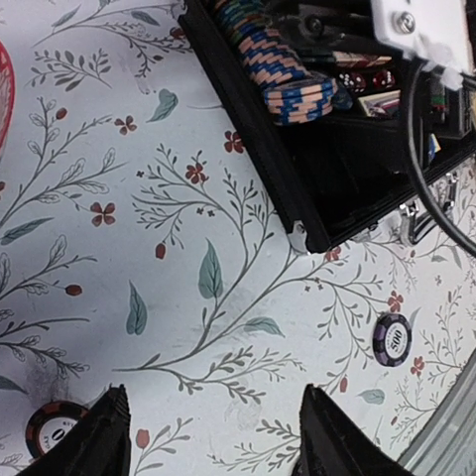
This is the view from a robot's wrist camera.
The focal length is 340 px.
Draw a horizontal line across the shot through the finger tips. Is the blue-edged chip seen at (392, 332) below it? No.
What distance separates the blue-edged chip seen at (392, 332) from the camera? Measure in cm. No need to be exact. 22 cm.
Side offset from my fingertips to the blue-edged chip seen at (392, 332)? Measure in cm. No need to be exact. Right: 13 cm.
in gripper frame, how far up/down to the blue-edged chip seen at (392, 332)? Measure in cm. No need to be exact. Down: 7 cm.
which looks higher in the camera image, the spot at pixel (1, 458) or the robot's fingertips The robot's fingertips.
